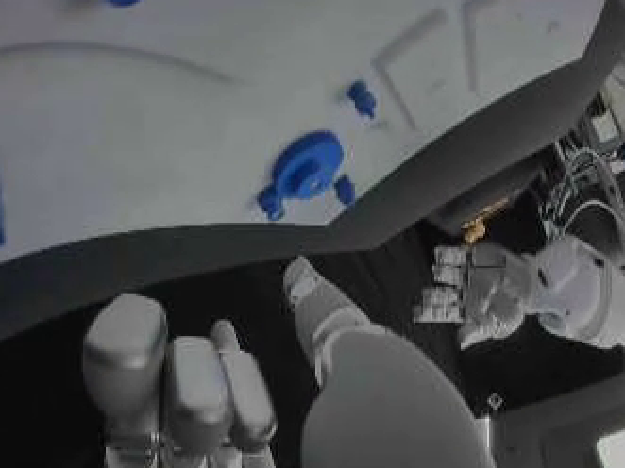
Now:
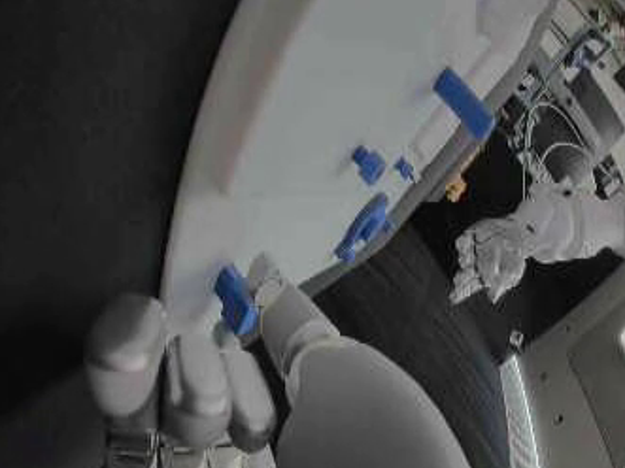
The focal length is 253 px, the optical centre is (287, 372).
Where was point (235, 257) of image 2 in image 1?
[0, 149]
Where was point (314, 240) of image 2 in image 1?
[183, 155]
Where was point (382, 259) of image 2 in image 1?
[378, 267]
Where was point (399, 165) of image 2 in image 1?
[351, 88]
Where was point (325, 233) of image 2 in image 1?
[209, 151]
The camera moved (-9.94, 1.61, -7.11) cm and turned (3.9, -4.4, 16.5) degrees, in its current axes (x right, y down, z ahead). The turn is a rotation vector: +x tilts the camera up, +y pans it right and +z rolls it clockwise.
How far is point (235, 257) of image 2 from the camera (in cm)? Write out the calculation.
In image 1: (0, 149)
Lens distortion: too large to triangulate
Depth by eye ≈ 12.9 cm
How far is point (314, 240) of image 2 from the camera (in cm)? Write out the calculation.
In image 1: (183, 155)
Lens distortion: too large to triangulate
Depth by eye ≈ 20.3 cm
